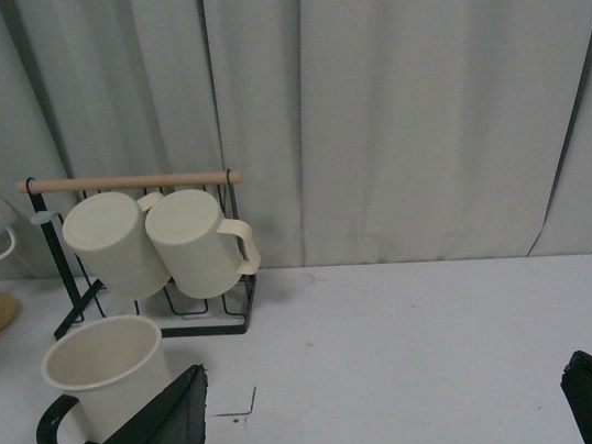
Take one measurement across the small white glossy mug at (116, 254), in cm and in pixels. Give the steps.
True size ≈ 10.9 cm
Edge pixels: (109, 193), (121, 296)
Apparent size = sqrt((121 - 109)^2 + (296 - 193)^2) = 104 px
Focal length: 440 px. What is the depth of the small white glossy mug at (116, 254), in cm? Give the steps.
Depth = focal length * true size / apparent size = 440 * 10.9 / 104 = 46.1 cm
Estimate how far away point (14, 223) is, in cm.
58.2
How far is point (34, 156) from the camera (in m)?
0.520
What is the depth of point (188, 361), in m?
0.487
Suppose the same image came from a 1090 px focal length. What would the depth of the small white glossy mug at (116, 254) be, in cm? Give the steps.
Depth = focal length * true size / apparent size = 1090 * 10.9 / 104 = 114.2 cm
